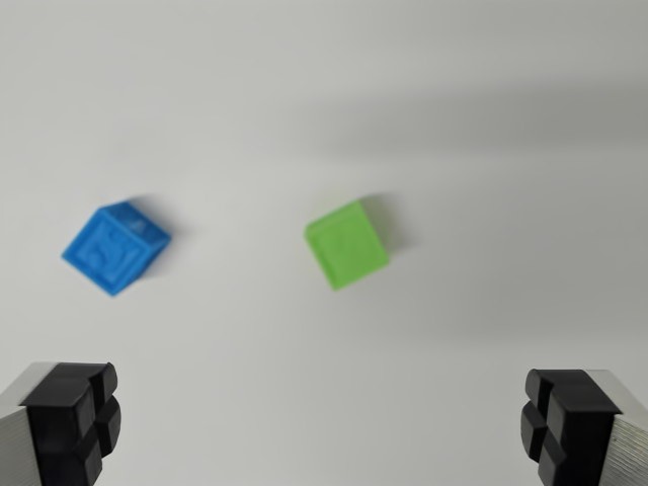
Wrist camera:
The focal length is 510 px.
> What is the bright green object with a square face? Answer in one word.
Block
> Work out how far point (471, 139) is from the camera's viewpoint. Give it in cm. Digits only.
45.5
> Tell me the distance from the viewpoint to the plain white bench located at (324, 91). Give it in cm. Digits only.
44.9
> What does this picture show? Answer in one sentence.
A blue block and a green block sit apart on a plain pale surface, with the black-tipped fingers of an open gripper at the lower left and right edges.
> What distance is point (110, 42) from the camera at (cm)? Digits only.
44.4
